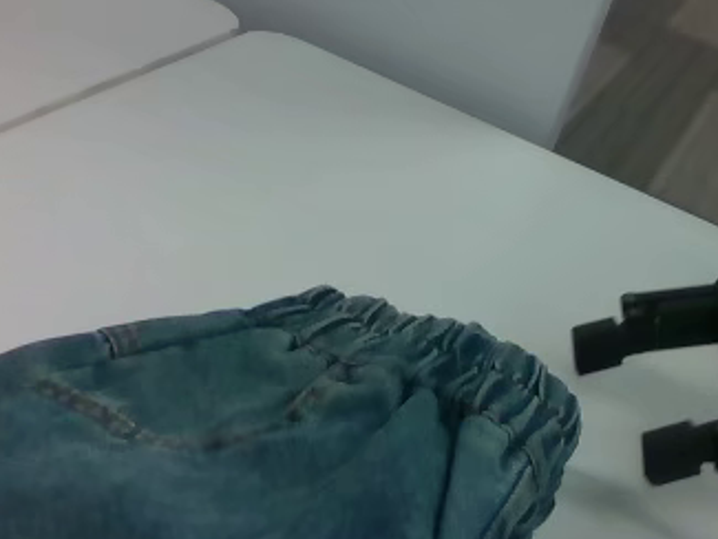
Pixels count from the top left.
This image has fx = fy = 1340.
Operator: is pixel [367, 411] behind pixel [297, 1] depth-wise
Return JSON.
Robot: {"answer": false}
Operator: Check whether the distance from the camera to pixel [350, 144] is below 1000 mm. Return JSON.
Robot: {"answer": true}
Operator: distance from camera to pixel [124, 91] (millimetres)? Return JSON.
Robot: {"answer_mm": 666}
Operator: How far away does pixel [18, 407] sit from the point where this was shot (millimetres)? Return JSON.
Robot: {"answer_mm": 435}
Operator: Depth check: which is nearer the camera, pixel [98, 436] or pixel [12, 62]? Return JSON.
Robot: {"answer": "pixel [98, 436]"}
